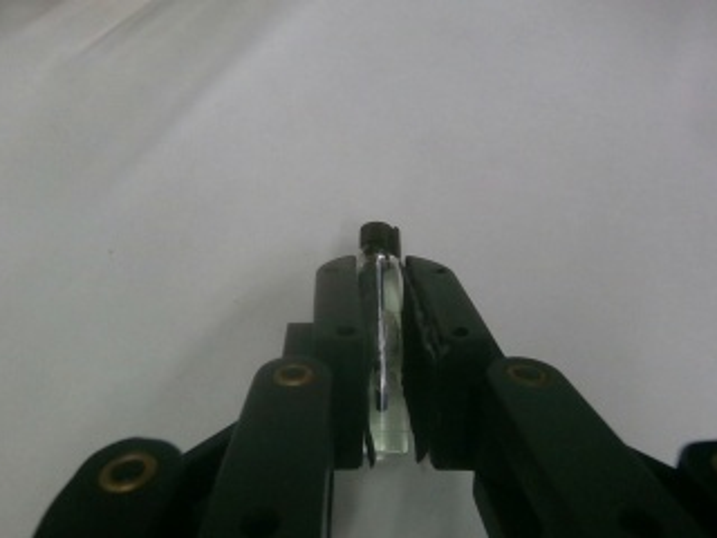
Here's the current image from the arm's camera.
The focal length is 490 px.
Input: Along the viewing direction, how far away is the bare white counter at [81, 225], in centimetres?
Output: 11.5
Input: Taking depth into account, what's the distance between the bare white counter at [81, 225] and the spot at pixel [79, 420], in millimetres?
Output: 47
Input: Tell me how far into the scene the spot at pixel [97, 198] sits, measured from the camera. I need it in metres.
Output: 0.119
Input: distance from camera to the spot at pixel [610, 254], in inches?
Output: 5.6
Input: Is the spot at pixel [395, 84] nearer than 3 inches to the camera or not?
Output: No
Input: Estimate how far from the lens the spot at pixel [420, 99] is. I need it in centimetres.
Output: 15.6
